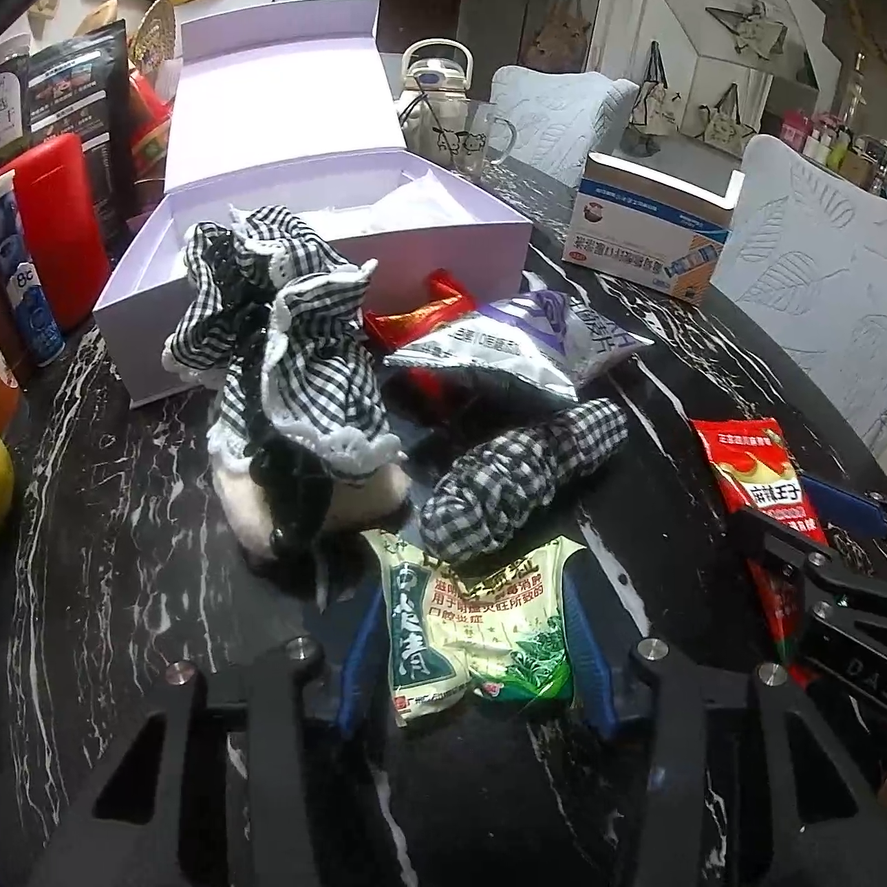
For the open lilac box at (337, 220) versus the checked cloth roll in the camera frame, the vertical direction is up.
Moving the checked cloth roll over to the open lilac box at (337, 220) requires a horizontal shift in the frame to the left.
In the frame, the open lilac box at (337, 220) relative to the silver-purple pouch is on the left.
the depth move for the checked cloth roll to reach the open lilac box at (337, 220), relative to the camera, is farther
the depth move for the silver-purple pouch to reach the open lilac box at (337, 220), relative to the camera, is farther
